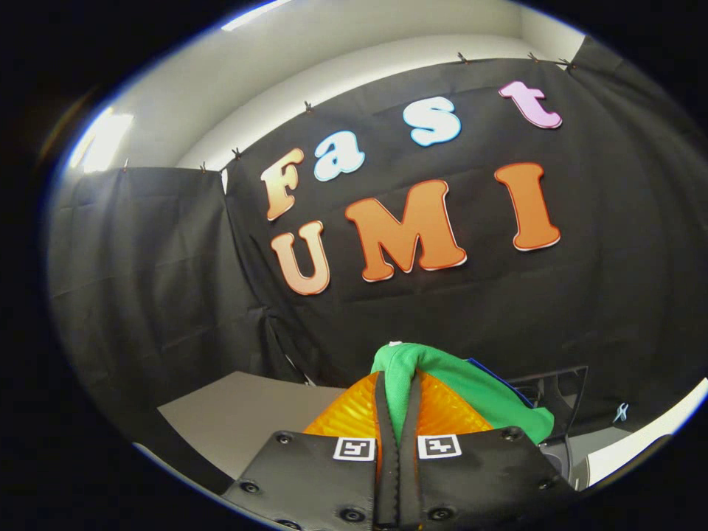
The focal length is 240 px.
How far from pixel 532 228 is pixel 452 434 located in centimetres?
76.4

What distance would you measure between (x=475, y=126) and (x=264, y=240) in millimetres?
1150

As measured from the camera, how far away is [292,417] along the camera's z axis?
329mm

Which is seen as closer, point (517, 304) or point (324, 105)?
point (517, 304)

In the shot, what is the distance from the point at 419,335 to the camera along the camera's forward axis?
853 millimetres

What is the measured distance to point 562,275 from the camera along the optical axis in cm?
55.3

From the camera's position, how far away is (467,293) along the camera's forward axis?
0.734 meters

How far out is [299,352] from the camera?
4.123 ft

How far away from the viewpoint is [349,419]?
8.2 centimetres

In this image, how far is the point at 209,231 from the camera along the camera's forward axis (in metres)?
1.217

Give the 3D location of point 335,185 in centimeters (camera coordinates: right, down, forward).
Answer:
(-8.9, -38.1, 95.9)

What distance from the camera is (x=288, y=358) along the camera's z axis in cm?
124.6

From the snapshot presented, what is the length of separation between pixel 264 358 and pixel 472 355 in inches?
41.43

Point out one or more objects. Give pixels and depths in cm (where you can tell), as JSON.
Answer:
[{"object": "black cloth wall", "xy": [140, 280]}, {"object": "flat grey tabletop", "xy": [243, 417], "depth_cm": 34.1}]

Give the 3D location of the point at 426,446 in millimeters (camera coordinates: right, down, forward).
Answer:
(20, 69, 56)

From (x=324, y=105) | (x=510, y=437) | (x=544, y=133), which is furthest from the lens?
(x=324, y=105)

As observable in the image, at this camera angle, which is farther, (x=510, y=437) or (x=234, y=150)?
(x=234, y=150)

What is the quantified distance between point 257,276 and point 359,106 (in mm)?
1128
